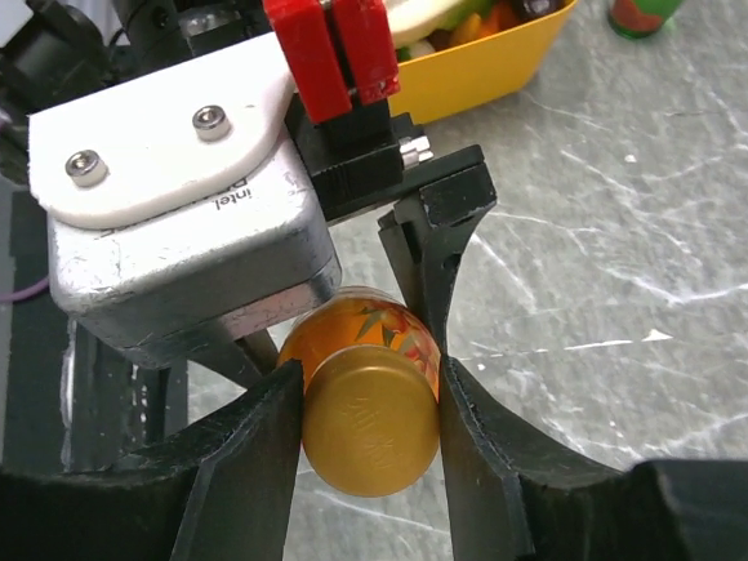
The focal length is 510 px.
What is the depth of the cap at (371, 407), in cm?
14.4
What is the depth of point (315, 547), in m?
0.406
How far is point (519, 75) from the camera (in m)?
0.467
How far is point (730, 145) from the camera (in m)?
0.502
